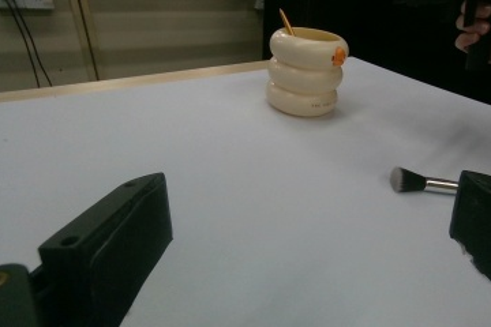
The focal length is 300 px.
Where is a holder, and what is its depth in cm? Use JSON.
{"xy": [306, 70], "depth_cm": 36.1}
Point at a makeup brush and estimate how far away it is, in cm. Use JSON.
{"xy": [416, 181], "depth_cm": 28.0}
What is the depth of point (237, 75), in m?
0.51
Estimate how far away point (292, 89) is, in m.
0.38
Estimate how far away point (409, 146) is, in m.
0.37
